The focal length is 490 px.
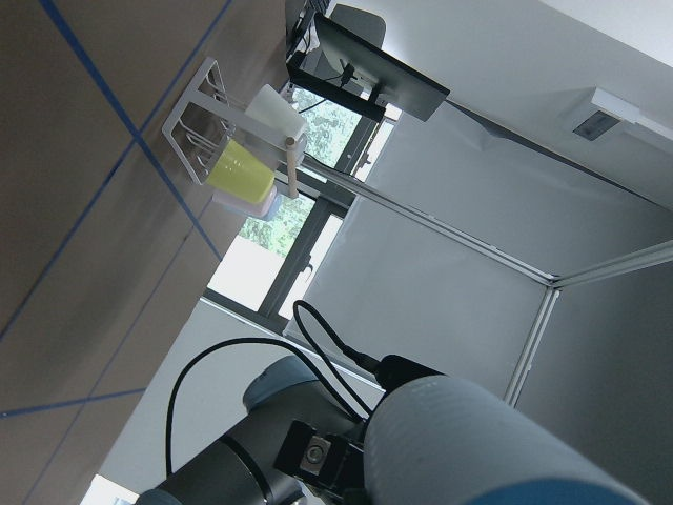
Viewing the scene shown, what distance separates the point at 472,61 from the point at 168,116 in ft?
7.78

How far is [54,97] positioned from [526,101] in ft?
9.05

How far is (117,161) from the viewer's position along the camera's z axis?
608mm

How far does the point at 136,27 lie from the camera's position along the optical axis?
1.695 feet

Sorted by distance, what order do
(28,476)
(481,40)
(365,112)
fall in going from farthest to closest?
(481,40), (365,112), (28,476)

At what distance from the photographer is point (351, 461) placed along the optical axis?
0.695 feet

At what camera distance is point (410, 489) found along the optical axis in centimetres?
12.0

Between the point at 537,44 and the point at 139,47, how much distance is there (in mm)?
2304

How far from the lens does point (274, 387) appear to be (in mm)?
485

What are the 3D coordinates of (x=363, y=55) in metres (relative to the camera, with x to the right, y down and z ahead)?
(0.056, -0.428, 1.046)

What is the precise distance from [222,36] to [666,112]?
2.43 metres

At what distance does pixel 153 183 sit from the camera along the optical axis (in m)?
0.73

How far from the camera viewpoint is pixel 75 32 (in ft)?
1.43

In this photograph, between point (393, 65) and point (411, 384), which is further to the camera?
point (393, 65)

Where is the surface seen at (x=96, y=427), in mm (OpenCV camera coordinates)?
(-513, 367, 1039)

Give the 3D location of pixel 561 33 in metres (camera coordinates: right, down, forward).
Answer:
(1.022, -1.014, 2.225)

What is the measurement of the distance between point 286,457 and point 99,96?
0.45m

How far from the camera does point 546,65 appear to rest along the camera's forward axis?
96.19 inches

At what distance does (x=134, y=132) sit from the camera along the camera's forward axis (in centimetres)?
61.2

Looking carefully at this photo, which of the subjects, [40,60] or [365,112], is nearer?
[40,60]

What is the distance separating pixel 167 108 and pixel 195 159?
0.18m

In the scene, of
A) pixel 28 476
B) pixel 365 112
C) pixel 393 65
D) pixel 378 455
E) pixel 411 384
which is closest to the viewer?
pixel 378 455

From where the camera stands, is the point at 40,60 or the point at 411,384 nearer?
the point at 411,384
